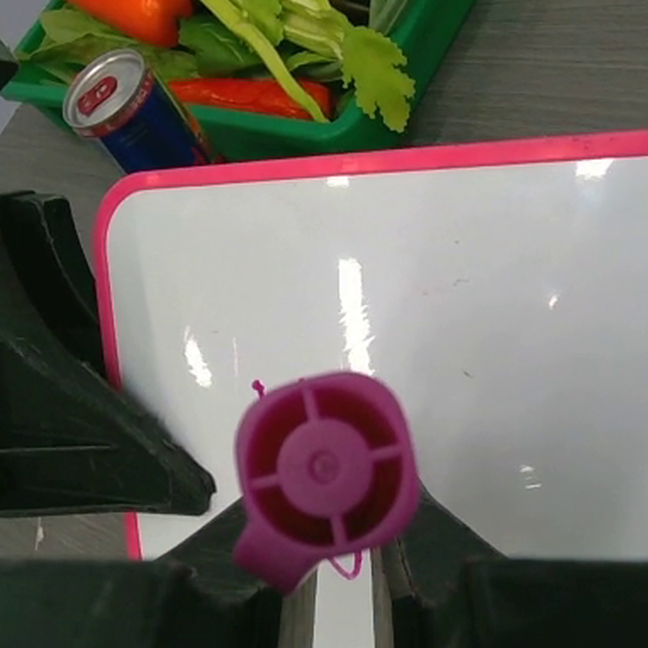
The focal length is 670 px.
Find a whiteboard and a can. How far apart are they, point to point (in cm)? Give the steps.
Whiteboard: at (631, 335), depth ≈ 15.8 cm
Can: at (119, 106), depth ≈ 32.5 cm
Offset across the image ≈ 22.0 cm
Depth offset = 32.5 − 15.8 = 16.7 cm
Total distance = √(offset across the image² + depth offset²) = √(22.0² + 16.7²) = 27.6 cm
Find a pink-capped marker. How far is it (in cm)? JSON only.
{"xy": [323, 448], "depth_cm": 5.4}
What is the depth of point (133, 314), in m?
0.232
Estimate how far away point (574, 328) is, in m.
0.163
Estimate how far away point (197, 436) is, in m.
0.230
